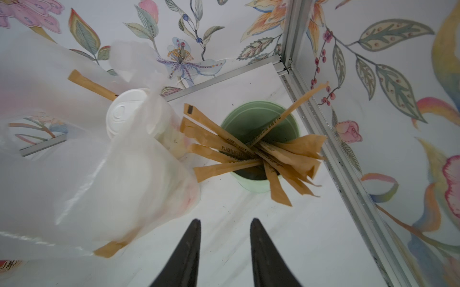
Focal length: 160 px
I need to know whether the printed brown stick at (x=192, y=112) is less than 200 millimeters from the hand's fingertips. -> yes
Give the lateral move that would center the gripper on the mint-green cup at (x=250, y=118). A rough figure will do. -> 4 centimeters to the right
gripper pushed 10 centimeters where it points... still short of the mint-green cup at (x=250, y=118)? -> yes
